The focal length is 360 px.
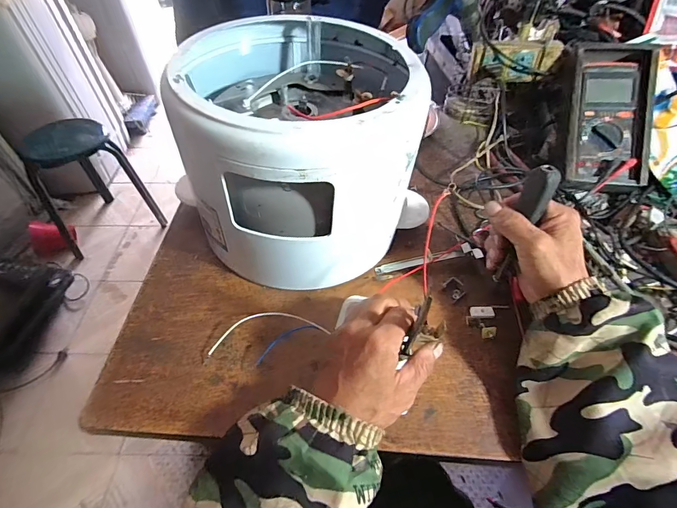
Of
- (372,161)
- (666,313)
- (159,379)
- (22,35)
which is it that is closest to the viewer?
(372,161)

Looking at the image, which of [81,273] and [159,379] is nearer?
[159,379]

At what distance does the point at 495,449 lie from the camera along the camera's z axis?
33.4 centimetres

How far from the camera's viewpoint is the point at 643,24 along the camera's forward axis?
625mm

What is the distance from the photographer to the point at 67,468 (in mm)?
939

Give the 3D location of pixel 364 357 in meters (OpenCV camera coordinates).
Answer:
(0.021, 0.085, 0.297)

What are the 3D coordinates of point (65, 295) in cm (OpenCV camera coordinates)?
(-93.4, 14.3, 122.5)

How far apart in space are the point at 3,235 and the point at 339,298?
1.736 meters

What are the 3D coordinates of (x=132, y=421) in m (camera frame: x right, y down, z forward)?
(-0.188, 0.152, 0.326)

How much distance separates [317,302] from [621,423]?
11.43 inches

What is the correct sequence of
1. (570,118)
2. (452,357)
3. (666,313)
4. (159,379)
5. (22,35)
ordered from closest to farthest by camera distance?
(159,379)
(452,357)
(666,313)
(570,118)
(22,35)

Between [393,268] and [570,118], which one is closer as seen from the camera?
[393,268]

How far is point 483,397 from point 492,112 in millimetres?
519

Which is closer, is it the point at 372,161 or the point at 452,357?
the point at 372,161

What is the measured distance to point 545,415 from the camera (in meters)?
0.326

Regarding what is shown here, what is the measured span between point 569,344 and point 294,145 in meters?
0.288

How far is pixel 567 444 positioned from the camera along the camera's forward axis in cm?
30.8

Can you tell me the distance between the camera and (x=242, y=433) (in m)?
0.294

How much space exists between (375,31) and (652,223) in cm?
44.6

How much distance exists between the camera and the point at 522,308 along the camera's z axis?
0.421 metres

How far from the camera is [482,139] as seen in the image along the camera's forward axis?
643mm

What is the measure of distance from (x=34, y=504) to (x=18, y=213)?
3.982 feet

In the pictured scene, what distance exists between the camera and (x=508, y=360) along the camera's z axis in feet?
1.266
